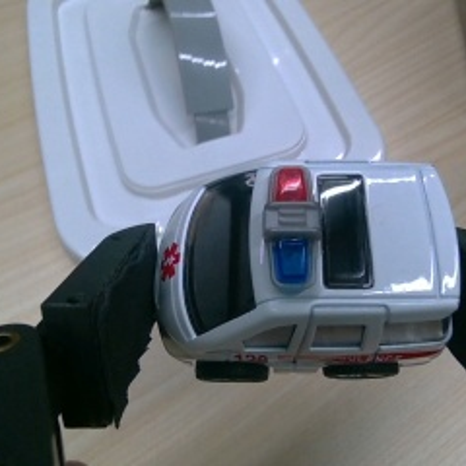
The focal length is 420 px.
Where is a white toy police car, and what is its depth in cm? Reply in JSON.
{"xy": [309, 272], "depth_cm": 7.3}
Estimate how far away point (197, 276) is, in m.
0.083
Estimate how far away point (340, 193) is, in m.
0.082
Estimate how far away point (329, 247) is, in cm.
7.7
